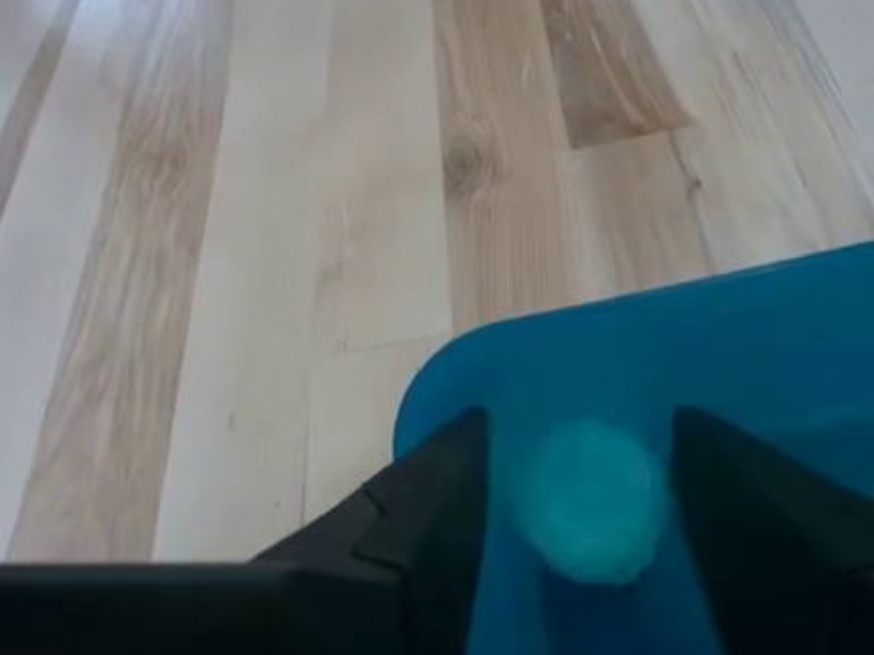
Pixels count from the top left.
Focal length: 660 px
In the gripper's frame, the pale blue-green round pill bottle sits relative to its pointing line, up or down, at 0.4cm down.
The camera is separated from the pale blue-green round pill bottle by 9.8cm.
